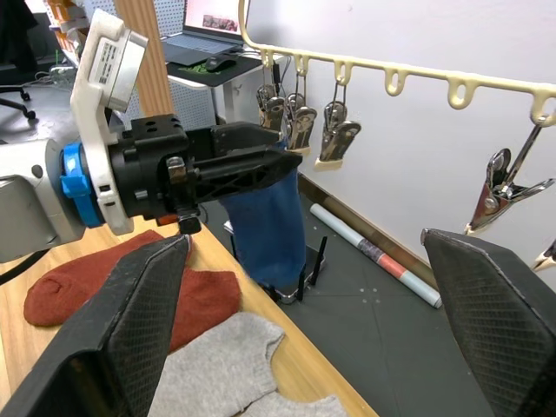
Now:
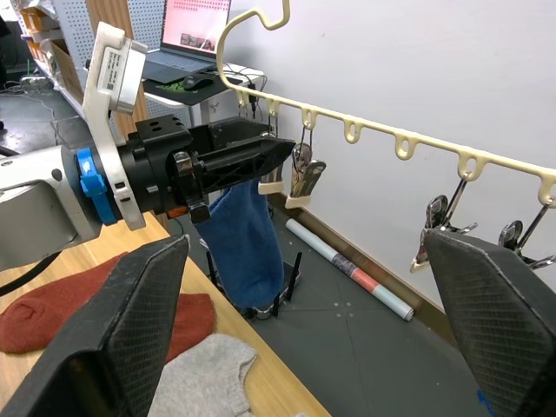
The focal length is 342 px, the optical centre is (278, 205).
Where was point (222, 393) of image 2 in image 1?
[249, 371]
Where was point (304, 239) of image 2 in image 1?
[329, 224]
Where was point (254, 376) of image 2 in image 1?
[282, 356]
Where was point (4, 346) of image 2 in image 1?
[33, 319]
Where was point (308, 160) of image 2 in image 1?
[342, 119]
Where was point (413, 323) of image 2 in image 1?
[442, 310]
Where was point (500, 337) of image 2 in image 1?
on the gripper
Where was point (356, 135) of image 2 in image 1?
[399, 85]
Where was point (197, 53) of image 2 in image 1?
[220, 35]
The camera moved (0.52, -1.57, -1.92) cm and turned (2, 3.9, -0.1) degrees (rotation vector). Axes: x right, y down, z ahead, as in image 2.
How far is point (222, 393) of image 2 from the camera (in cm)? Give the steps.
Same point in image 1: (249, 371)
Lens distortion: small
Corrected for the turn = (249, 371) rotated by (-2, -3.9, 0.1) degrees = (224, 387)
Parallax in y = 387 - 393 = -6 px, too small to triangulate
Estimated depth ≈ 32.2 cm
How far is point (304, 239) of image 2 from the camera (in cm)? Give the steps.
Same point in image 1: (329, 224)
Lens distortion: small
Corrected for the turn = (329, 224) rotated by (-2, -3.9, 0.1) degrees = (305, 236)
Parallax in y = 236 - 239 = -3 px, too small to triangulate
Estimated depth ≈ 142.7 cm
